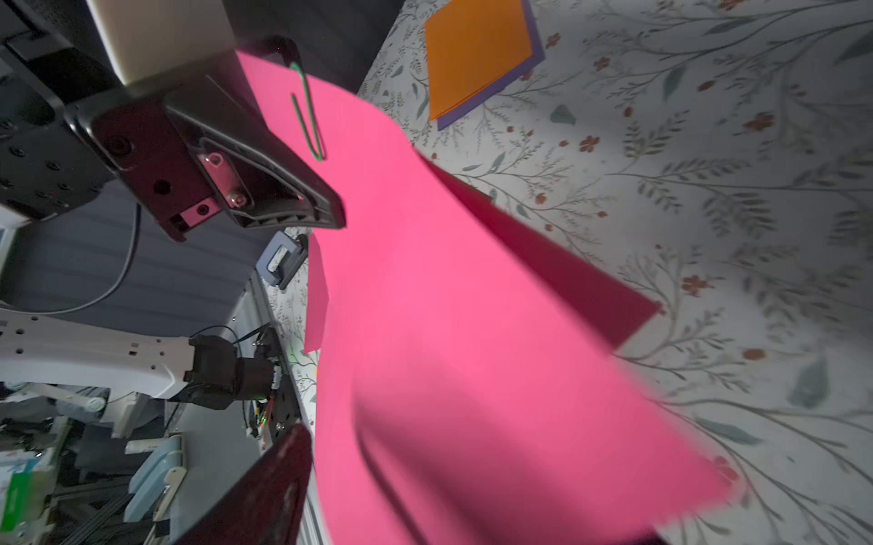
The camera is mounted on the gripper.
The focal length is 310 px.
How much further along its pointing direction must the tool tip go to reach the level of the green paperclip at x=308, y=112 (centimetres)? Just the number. 5.7
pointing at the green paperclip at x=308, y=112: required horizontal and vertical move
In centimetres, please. 4.2 left / 8.5 up
